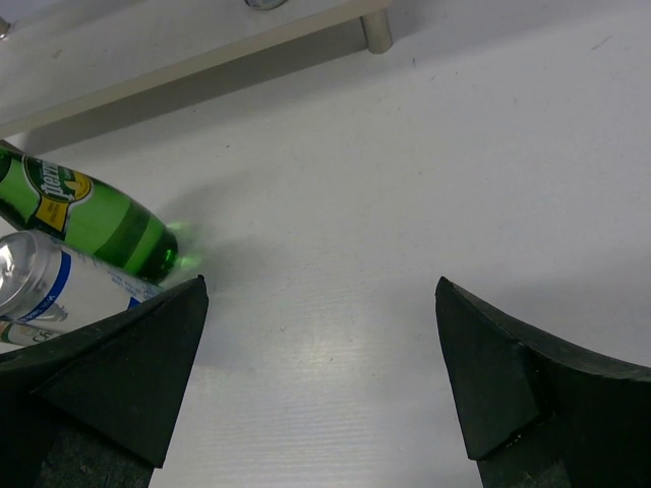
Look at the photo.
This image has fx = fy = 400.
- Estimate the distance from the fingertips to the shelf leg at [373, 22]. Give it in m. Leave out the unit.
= 0.306
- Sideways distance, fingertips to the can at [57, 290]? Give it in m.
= 0.149 left
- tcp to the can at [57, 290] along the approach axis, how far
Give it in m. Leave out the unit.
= 0.038
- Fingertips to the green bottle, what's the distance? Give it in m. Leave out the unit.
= 0.211
